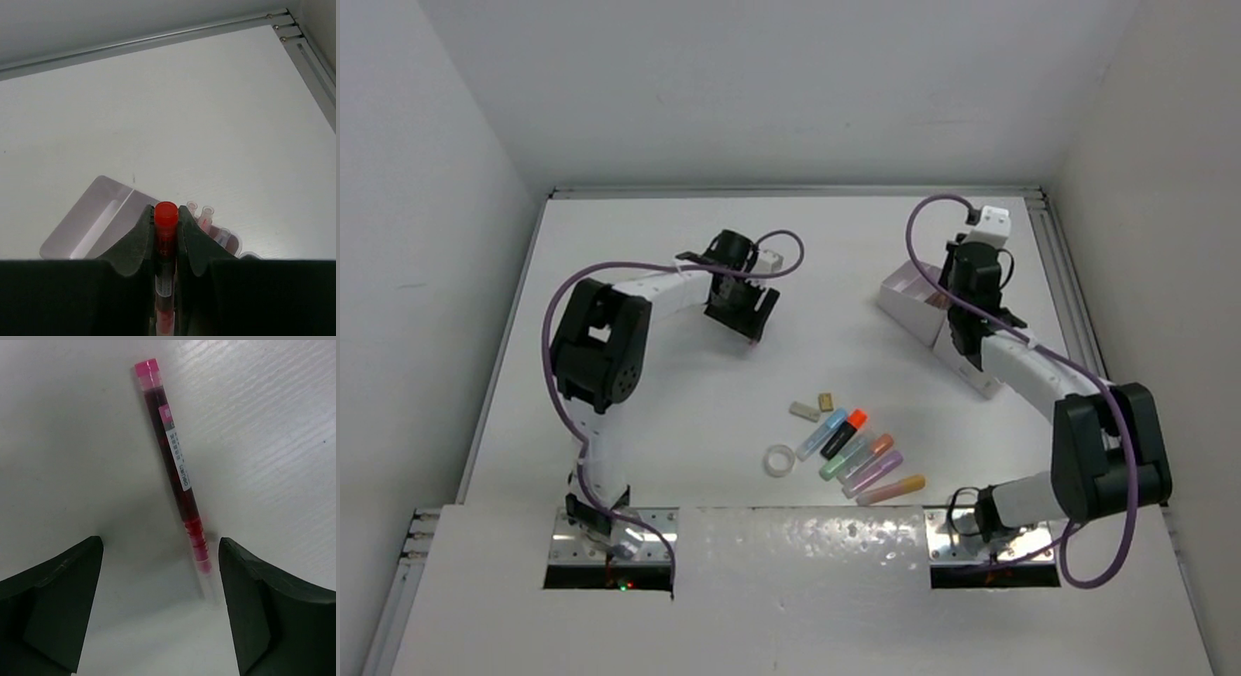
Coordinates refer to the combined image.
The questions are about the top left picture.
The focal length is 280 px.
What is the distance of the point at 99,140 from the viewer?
0.366m

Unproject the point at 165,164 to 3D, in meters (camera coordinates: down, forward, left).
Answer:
(-0.004, 0.347, 0.003)

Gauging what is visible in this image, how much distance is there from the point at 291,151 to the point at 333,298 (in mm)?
349

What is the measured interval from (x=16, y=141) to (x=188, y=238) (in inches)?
13.89

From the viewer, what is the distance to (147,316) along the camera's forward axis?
0.081m

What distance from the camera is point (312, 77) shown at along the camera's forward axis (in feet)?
1.363

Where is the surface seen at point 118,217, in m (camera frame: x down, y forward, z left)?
(0.042, 0.232, 0.042)

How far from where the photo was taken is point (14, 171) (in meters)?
0.353

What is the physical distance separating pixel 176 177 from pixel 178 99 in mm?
119

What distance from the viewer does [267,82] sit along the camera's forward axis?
1.302 feet

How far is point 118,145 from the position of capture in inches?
14.24

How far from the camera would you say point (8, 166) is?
356 millimetres

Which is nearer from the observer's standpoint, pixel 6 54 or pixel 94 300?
pixel 94 300

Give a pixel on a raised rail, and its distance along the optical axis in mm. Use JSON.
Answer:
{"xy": [332, 77], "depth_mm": 420}

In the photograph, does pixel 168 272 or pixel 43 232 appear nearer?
pixel 168 272

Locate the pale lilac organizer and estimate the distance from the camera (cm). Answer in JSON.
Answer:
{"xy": [93, 217], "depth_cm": 30.5}

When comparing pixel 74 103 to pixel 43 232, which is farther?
pixel 74 103

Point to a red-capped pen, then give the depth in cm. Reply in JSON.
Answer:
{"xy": [166, 218], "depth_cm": 10.5}

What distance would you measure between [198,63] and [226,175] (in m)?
0.186

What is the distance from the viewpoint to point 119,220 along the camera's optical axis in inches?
9.12
